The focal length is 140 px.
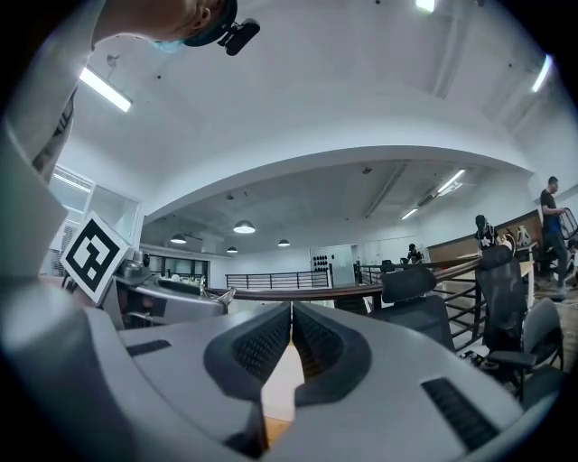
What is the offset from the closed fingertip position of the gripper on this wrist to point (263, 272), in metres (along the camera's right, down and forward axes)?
(-1.469, 1.904, 6.522)

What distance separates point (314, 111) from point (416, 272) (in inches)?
76.89

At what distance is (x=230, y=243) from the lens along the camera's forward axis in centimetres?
667.2

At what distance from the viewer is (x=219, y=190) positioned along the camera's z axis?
5.123 feet

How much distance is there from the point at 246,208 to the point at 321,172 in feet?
9.332

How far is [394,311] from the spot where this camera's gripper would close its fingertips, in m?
0.803

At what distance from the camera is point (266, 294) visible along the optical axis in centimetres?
101.4

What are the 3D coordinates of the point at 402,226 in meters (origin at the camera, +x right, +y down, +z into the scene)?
(5.322, -0.355, 5.558)

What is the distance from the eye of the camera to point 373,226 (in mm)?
6022

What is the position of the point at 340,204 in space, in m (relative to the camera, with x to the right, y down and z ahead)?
(1.874, -1.159, 5.044)

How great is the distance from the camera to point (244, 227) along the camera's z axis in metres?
3.064

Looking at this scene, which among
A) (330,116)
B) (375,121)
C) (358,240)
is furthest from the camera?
(358,240)

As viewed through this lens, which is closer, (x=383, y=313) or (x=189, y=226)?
(x=383, y=313)

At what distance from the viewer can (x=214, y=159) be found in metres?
1.560

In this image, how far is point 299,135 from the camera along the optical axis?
4.186ft

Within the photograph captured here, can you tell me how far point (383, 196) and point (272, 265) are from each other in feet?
18.808

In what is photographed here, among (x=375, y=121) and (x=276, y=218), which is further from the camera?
(x=276, y=218)

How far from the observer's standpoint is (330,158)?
120.4 cm

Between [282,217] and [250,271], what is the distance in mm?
3250

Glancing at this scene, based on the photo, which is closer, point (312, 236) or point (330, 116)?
point (330, 116)

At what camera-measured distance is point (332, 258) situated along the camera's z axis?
689.3 cm

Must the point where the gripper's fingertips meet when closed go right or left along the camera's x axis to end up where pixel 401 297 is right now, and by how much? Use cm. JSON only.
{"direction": "right", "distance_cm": 56.3}

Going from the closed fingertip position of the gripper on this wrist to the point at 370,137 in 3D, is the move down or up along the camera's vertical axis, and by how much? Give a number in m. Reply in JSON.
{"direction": "up", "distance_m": 1.008}

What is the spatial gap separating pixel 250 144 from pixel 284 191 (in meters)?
2.635

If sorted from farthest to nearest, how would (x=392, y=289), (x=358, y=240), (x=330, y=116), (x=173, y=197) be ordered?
(x=358, y=240), (x=173, y=197), (x=330, y=116), (x=392, y=289)

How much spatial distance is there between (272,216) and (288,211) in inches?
28.51

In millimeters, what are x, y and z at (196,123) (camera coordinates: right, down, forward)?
(-1694, -1961, 1699)
